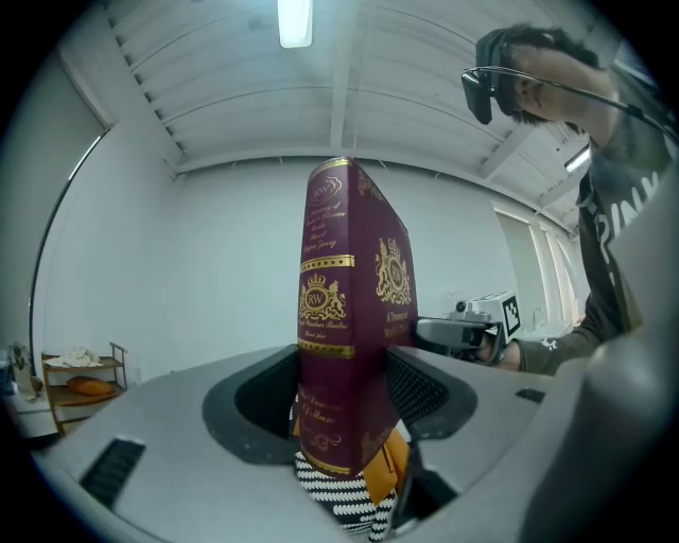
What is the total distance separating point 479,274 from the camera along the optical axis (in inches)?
56.06

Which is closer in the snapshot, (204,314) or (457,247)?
(204,314)

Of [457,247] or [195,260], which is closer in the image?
[195,260]

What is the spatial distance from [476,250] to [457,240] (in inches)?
11.68

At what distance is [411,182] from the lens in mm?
1605

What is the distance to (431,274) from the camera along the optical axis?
1.372 m

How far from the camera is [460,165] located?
1.581 meters

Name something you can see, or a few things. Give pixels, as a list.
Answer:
- striped fabric (333, 493)

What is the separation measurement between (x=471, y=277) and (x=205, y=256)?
104.30 inches

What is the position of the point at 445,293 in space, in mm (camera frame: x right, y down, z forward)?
(970, 210, 1344)

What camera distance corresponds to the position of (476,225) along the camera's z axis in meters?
1.571

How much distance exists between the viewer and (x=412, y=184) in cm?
160.2

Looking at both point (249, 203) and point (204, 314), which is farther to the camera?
point (249, 203)

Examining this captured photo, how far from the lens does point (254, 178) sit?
146.6 centimetres

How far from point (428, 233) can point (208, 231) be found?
2.182 metres

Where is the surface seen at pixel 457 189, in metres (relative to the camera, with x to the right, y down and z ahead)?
(1.504, -1.061, 1.674)

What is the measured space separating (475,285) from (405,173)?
1480 mm

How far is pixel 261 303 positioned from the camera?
1.191m
